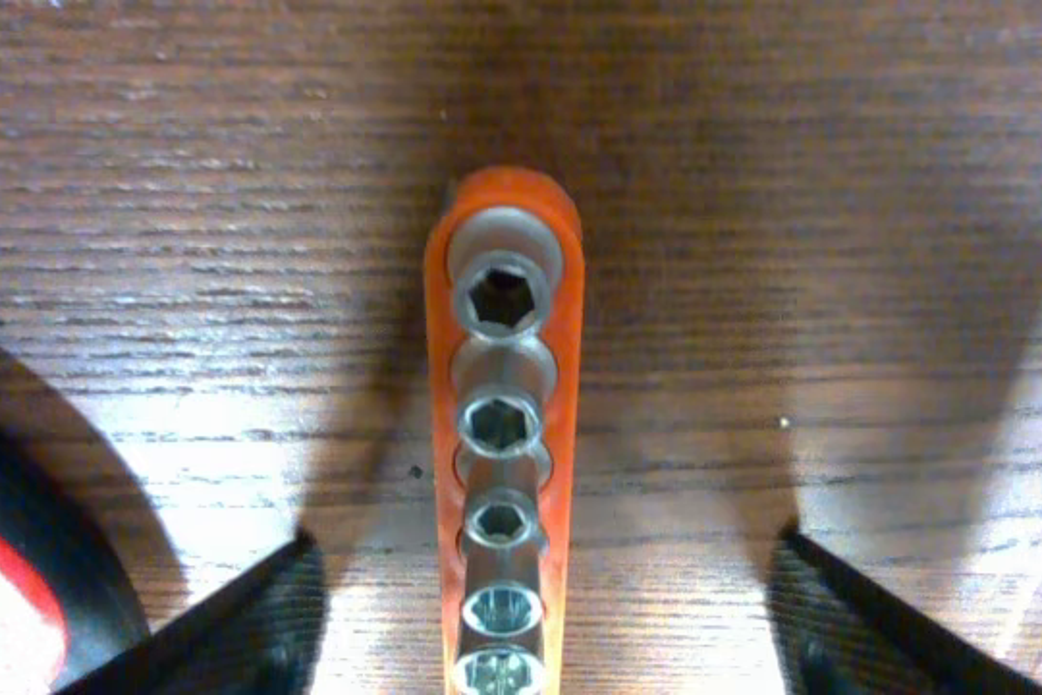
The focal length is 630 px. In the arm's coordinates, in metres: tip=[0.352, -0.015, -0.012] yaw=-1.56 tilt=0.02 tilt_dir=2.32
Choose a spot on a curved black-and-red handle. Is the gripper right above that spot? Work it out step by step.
Curved black-and-red handle: at (20, 547)
Where the gripper would land: (546, 571)
Gap right in the picture ~ -0.072 m
Gap up in the picture ~ 0.010 m
Picture right, in the arm's axes = (cos(yaw), sin(yaw)) = (cos(-1.56), sin(-1.56)) = (0.011, -1.000)
Picture up, in the arm's axes = (-sin(yaw), cos(yaw)) = (1.000, 0.011)
Move = gap right * picture right + gap up * picture up = -0.072 * (0.011, -1.000) + 0.010 * (1.000, 0.011) = (0.009, 0.072) m
Goal = tip + move = (0.352, -0.015) + (0.009, 0.072) = (0.361, 0.057) m
Distance to move = sqrt(0.009**2 + 0.072**2) = 0.073 m
Lined up (within 0.02 m)? 0.073 >= 0.02, so no
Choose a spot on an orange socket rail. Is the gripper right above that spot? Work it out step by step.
Orange socket rail: at (504, 186)
Where the gripper would land: (546, 571)
Gap right in the picture ~ -0.003 m
Gap up in the picture ~ 0.059 m
Picture right, in the arm's axes = (cos(yaw), sin(yaw)) = (cos(-1.56), sin(-1.56)) = (0.011, -1.000)
Picture up, in the arm's axes = (-sin(yaw), cos(yaw)) = (1.000, 0.011)
Move = gap right * picture right + gap up * picture up = -0.003 * (0.011, -1.000) + 0.059 * (1.000, 0.011) = (0.059, 0.004) m
Goal = tip + move = (0.352, -0.015) + (0.059, 0.004) = (0.411, -0.011) m
Distance to move = sqrt(0.059**2 + 0.004**2) = 0.059 m
Lined up (within 0.02 m)? 0.059 >= 0.02, so no
